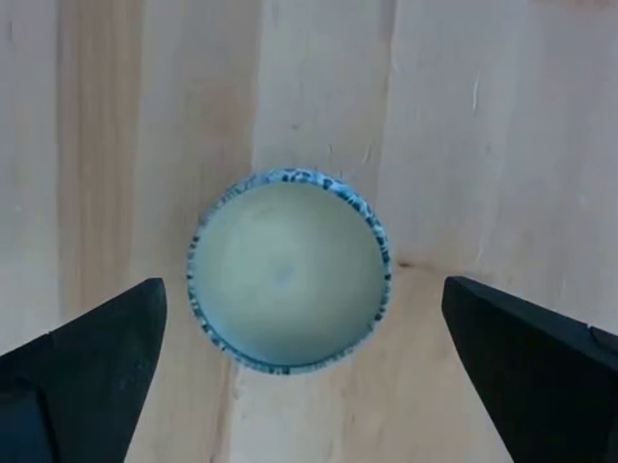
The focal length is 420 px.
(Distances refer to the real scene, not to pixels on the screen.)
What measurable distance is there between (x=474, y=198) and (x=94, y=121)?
0.453 ft

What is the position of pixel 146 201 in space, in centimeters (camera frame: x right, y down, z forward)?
(-6.0, -1.1, 15.0)

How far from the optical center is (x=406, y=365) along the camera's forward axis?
0.155 m

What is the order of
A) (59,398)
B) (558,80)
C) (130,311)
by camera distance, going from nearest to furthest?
(59,398) < (130,311) < (558,80)

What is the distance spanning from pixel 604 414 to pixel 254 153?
117mm

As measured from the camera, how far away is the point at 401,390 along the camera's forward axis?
6.14 inches

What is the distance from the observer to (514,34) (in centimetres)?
14.2

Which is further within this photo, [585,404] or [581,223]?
[581,223]

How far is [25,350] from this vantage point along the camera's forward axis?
0.065 meters

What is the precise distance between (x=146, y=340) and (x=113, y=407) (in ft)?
0.054

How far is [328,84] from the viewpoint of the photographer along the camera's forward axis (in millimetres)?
145

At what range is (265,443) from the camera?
15.9 cm

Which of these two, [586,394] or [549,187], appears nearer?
[586,394]

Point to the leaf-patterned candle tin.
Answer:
(289, 272)

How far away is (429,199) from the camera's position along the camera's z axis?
0.487 feet

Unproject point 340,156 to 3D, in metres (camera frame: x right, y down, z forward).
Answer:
(0.011, -0.026, 0.147)

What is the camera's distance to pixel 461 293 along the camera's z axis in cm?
10.3
